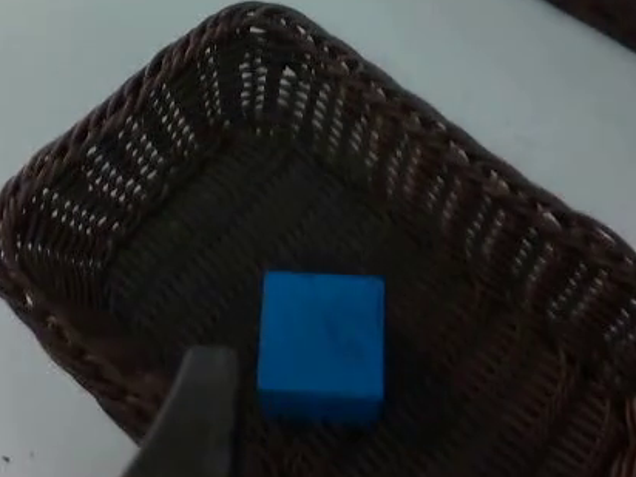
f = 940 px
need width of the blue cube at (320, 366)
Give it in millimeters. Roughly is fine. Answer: approximately 49 millimetres
